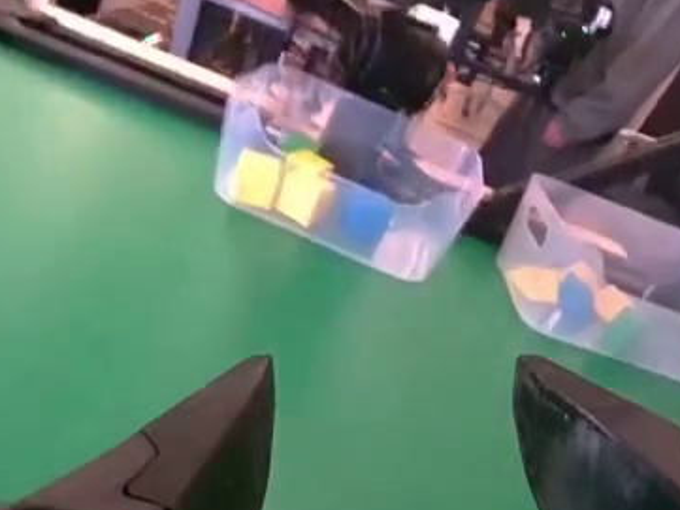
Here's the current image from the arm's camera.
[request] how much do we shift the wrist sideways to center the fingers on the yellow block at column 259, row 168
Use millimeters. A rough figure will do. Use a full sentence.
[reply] With respect to the gripper tips, the lateral displacement of the yellow block at column 259, row 168 is 72 mm left.
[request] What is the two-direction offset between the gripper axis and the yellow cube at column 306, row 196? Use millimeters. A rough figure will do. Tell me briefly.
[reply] Shift 39 mm left and 38 mm down.
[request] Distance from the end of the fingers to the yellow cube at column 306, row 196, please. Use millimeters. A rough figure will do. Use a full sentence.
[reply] From the end effector fingertips to the yellow cube at column 306, row 196 it is 340 mm.
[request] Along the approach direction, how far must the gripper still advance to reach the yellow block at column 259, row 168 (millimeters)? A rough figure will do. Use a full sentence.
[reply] Measured along the approach axis, the fingertips are short of the yellow block at column 259, row 168 by 338 mm.
